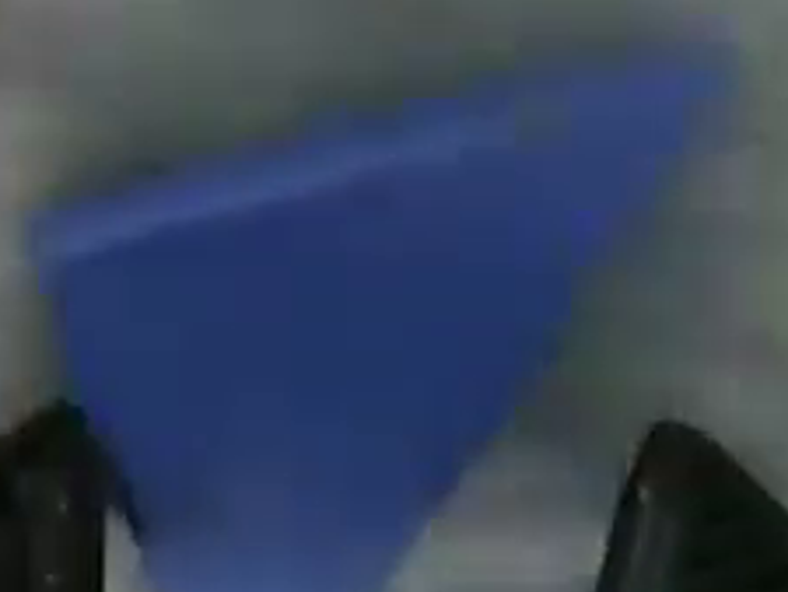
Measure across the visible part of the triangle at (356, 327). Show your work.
Physical span: about 3.0 cm
Endpoints: (143, 178), (503, 429)
Span in pixels = sqrt((503 - 143)^2 + (429 - 178)^2) = 439 px
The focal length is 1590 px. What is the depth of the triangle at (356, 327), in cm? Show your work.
Distance from the camera = focal length * physical span / span in pixels = 1590 * 3.0 / 439 = 10.9 cm
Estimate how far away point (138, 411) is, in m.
0.110
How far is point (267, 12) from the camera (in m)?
0.109
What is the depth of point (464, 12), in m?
0.109
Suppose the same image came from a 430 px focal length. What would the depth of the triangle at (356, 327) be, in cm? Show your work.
Distance from the camera = focal length * physical span / span in pixels = 430 * 3.0 / 439 = 2.9 cm
